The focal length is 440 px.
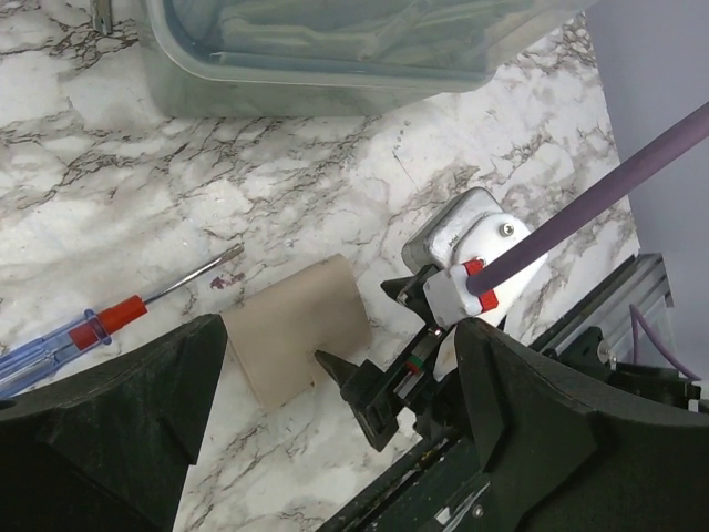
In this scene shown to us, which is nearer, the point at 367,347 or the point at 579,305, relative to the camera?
the point at 367,347

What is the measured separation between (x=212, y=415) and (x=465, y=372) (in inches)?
8.50

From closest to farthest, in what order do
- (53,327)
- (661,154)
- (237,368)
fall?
(661,154) < (53,327) < (237,368)

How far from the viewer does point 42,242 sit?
0.25m

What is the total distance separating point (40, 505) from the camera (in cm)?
6.6

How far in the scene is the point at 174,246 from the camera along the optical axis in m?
0.29

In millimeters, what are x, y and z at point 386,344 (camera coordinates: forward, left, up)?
(380, -24, -63)

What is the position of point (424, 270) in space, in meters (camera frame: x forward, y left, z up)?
(0.165, -0.025, 0.000)

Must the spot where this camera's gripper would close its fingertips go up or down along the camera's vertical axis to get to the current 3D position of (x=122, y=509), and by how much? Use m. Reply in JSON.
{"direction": "down", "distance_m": 0.029}

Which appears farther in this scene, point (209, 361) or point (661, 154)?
point (209, 361)

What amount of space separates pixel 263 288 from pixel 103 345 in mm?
107

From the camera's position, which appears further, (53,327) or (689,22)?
(689,22)

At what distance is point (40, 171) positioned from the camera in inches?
9.71

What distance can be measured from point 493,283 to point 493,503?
391 millimetres

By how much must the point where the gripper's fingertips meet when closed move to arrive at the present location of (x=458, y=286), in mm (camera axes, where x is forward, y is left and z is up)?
(2, -41, 14)

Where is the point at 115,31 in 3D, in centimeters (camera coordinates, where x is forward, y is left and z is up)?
(26.9, 15.2, 15.0)

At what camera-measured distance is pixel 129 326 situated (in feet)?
0.89

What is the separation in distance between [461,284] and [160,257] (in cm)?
21.0

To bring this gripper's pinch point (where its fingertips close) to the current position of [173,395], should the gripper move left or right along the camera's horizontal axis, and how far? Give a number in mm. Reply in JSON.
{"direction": "left", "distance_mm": 40}

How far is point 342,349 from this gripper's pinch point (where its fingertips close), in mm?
208

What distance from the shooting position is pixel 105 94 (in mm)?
266

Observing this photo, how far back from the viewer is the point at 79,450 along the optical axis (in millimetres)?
74

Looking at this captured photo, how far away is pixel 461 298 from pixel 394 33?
5.75 inches

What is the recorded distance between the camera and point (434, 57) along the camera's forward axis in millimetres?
249

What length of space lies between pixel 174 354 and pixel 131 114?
0.22m

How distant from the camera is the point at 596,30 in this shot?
59.1 cm

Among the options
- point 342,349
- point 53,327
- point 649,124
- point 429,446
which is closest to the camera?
point 53,327
